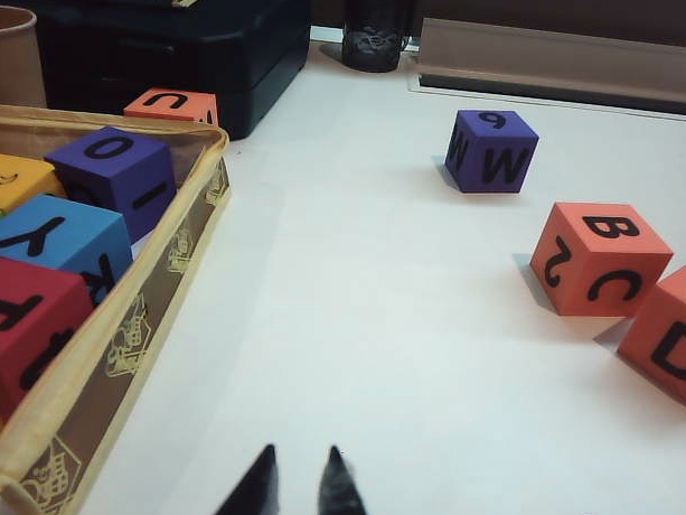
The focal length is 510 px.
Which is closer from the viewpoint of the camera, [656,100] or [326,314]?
[326,314]

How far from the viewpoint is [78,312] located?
22.3 cm

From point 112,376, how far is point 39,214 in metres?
0.097

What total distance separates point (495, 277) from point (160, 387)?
21.1 centimetres

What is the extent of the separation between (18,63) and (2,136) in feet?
0.179

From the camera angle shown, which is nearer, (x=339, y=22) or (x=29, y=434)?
(x=29, y=434)

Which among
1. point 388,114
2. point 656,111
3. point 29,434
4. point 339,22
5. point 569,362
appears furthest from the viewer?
point 339,22

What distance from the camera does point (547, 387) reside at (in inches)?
10.26

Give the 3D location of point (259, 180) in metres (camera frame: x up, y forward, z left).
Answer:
(0.060, 0.402, 0.066)

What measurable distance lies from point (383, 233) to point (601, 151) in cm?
27.9

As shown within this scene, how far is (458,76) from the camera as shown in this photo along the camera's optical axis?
64.3 cm

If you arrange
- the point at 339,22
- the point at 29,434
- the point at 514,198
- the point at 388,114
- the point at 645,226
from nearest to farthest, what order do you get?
the point at 29,434
the point at 645,226
the point at 514,198
the point at 388,114
the point at 339,22

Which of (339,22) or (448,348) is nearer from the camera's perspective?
(448,348)

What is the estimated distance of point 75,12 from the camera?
1.333ft

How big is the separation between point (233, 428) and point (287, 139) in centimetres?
29.7

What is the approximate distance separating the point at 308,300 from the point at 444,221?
13.6 cm

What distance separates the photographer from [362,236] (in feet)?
1.159

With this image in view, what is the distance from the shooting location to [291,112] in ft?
1.679

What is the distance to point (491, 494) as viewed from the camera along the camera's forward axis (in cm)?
21.3

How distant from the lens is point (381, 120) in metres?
0.515

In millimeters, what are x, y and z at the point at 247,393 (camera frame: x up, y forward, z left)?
(-65, 243, 45)

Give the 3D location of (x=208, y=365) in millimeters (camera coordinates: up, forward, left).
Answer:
(-54, 255, 67)

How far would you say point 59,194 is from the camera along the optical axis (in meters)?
0.303
